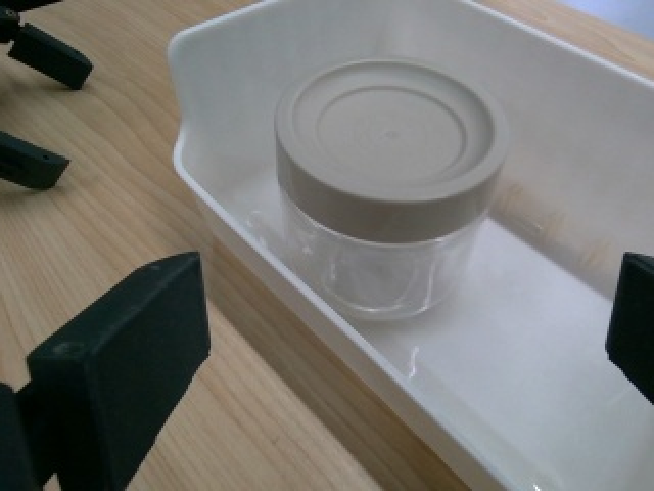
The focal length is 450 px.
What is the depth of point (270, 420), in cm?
17.4
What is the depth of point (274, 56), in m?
0.210
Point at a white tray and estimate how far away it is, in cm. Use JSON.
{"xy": [640, 174], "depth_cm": 18.6}
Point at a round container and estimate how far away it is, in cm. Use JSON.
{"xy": [393, 131], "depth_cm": 15.4}
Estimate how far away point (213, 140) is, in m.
0.209
